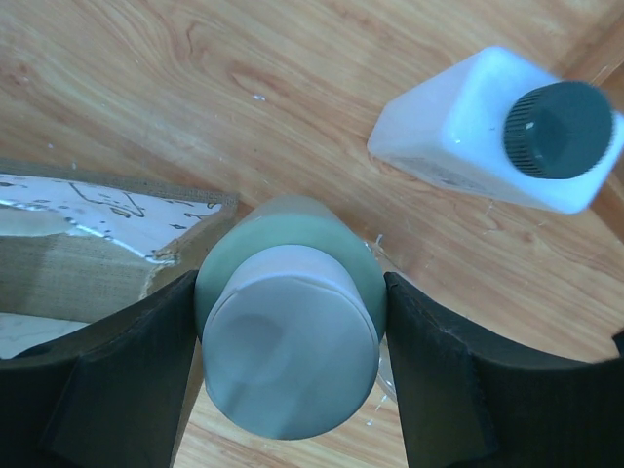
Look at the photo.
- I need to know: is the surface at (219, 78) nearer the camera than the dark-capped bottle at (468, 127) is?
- No.
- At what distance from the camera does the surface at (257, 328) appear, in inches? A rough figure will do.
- 4 inches.
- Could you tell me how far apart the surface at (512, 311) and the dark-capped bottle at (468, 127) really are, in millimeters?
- 255 millimeters.
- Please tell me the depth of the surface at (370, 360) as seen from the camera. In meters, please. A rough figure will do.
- 0.10 meters.
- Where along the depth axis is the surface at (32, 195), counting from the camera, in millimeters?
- 171 millimeters.
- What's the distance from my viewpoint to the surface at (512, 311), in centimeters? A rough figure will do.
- 34 centimeters.
